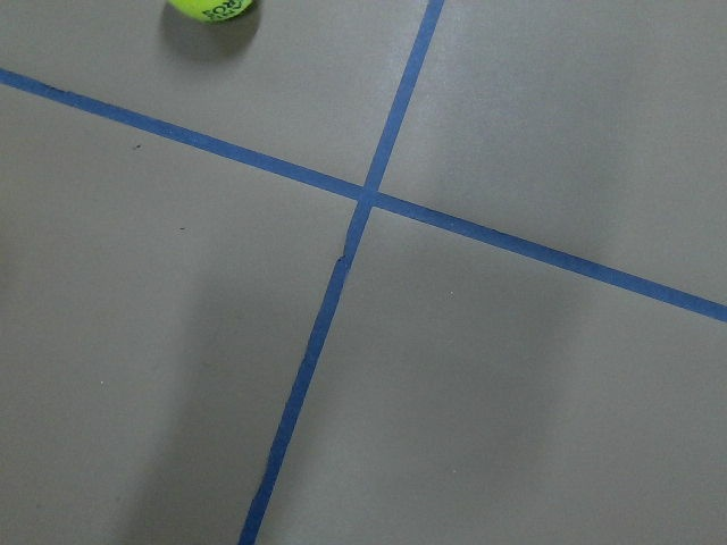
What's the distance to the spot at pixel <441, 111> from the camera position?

35.3 cm.

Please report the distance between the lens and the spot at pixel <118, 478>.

33.4 cm.

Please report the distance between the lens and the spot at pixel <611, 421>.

33.0 cm.

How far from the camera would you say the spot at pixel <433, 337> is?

33.8 cm.

